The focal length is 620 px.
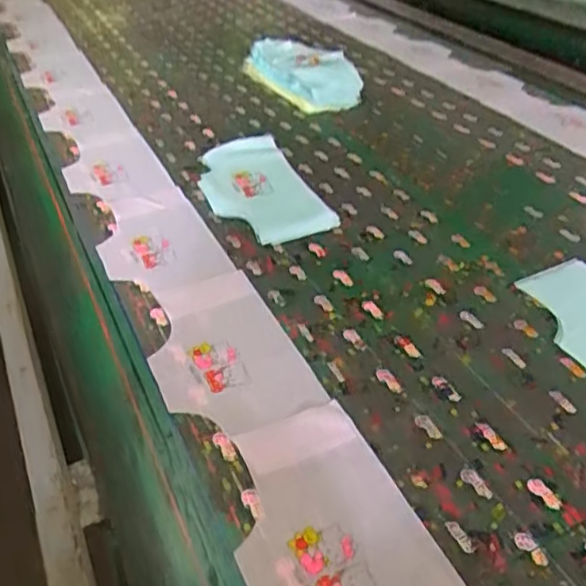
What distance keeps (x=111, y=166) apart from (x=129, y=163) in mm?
33

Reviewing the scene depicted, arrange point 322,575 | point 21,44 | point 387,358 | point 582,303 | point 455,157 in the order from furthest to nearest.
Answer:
point 21,44, point 455,157, point 582,303, point 387,358, point 322,575

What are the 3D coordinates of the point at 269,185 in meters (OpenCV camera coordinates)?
(-0.041, -0.186, 1.074)

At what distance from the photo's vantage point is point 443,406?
68.8 centimetres

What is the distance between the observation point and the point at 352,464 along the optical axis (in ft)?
2.050

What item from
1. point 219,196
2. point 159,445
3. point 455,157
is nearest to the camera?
point 159,445

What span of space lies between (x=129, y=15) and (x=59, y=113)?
1013mm

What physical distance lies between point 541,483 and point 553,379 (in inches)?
6.07

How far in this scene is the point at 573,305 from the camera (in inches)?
32.48

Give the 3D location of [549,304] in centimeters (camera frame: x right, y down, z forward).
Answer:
(34.2, 1.5, 82.8)

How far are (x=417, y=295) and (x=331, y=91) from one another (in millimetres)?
702

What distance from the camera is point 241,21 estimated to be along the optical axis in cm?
211.5

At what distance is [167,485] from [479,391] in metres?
0.358

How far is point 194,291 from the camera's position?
0.858 metres

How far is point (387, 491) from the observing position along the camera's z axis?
599 mm

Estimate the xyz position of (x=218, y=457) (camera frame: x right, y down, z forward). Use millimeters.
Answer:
(-76, 169, 636)

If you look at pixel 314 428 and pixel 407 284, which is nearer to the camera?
pixel 314 428

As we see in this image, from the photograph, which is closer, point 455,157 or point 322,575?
point 322,575

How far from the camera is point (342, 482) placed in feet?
1.990

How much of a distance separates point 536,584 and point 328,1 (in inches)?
92.35

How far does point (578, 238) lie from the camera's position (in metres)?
0.956

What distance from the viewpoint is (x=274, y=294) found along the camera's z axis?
857 mm

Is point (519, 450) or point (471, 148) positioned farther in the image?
point (471, 148)
